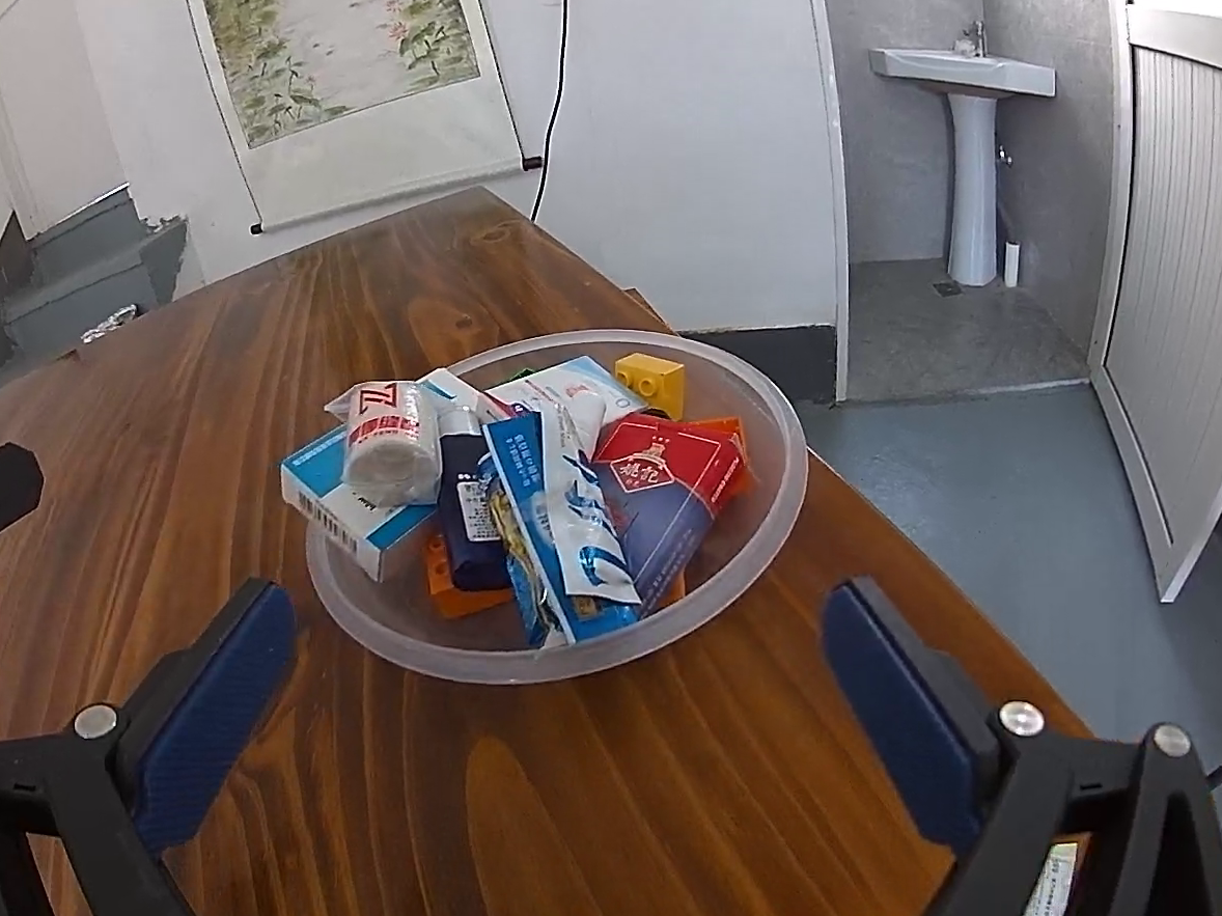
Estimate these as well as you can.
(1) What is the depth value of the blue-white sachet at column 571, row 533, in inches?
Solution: around 8.3 inches
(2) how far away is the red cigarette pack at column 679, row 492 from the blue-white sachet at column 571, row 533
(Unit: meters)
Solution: around 0.053 meters
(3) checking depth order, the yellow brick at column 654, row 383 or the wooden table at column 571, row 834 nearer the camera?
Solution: the wooden table
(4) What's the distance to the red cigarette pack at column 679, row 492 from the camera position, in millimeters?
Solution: around 242 millimeters
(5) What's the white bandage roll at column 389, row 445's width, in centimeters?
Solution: around 3.6 centimeters
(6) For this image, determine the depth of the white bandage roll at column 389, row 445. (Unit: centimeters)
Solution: around 24.3 centimeters
